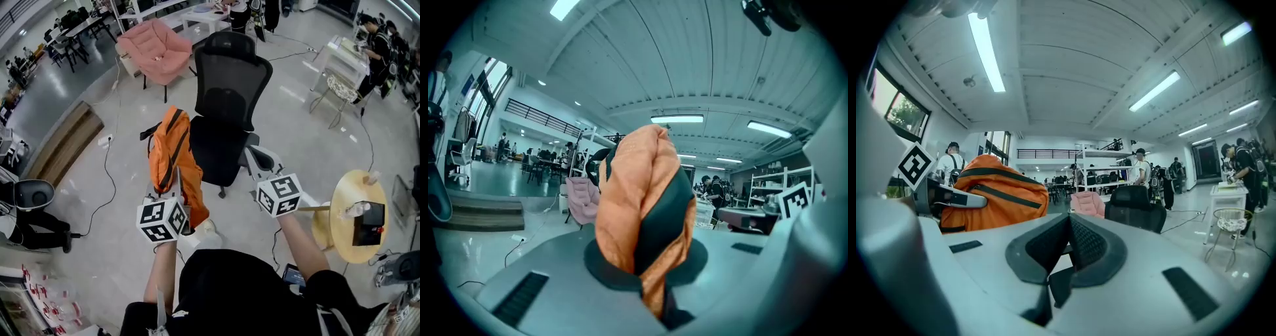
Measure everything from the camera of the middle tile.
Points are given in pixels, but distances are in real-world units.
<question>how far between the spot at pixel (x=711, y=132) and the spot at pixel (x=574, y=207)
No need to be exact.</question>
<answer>13 feet</answer>
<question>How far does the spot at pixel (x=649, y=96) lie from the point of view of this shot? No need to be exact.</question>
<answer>6 feet</answer>
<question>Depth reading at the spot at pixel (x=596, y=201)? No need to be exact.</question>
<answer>6 feet</answer>
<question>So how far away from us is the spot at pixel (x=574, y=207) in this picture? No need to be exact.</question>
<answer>5 feet</answer>
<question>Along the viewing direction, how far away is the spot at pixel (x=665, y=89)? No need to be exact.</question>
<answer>5 feet</answer>
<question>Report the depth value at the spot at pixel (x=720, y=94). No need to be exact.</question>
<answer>4 feet</answer>
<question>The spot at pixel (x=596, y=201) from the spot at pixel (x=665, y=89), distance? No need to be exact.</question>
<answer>9 feet</answer>
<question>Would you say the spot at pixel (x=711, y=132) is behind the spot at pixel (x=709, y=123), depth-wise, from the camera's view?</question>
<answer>Yes</answer>
